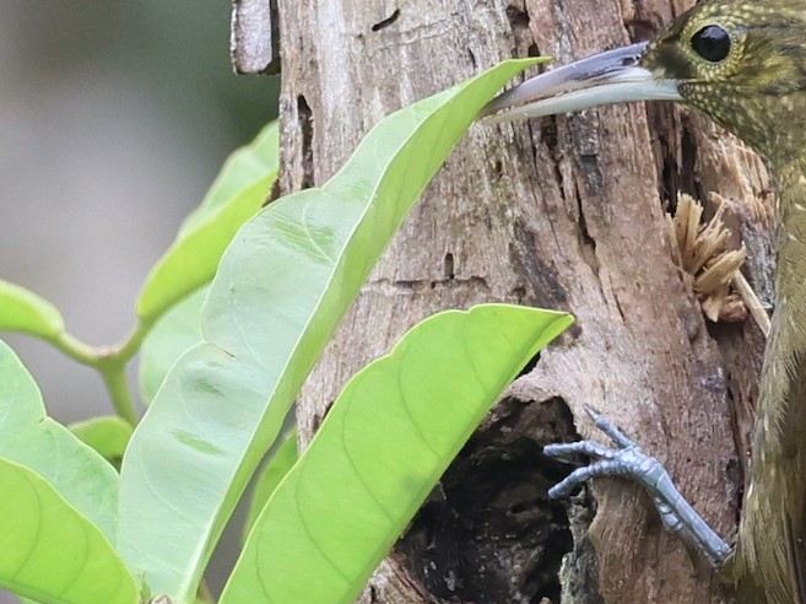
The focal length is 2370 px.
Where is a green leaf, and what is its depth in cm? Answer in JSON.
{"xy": [271, 336], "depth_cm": 30.7}
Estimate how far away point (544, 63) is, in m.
0.376
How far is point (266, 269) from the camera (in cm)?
31.0
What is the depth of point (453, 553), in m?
0.368
